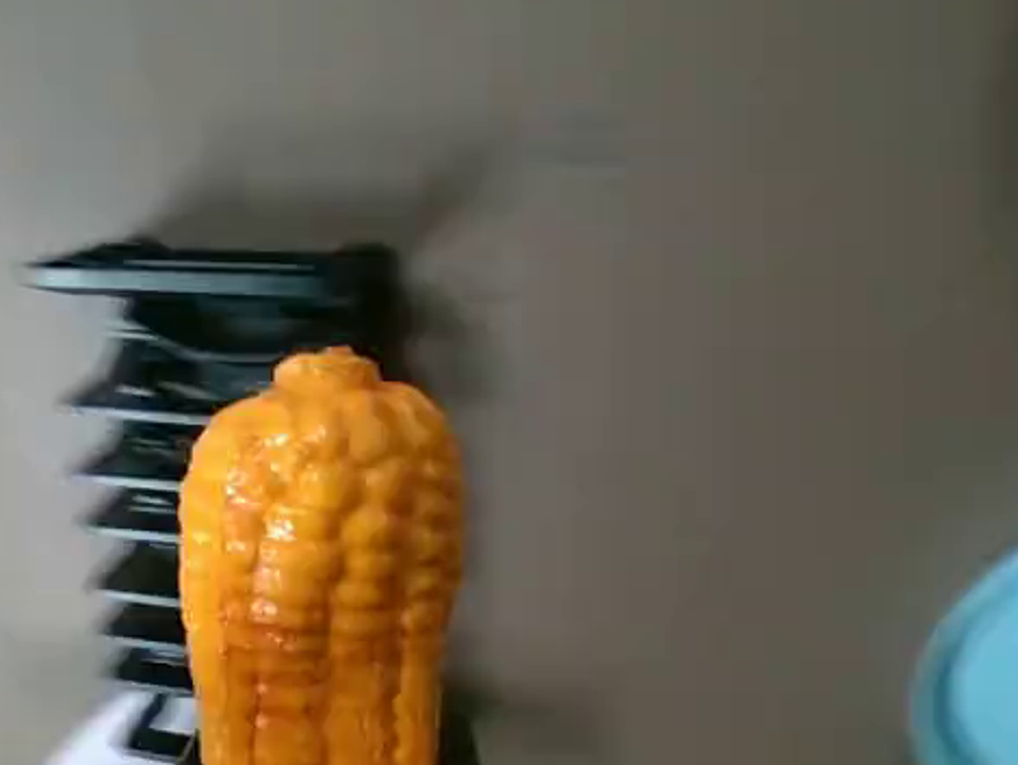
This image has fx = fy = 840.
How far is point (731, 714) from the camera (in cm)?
39.4
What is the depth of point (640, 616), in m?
0.386
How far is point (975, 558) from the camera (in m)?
0.340
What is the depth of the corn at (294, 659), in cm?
12.1
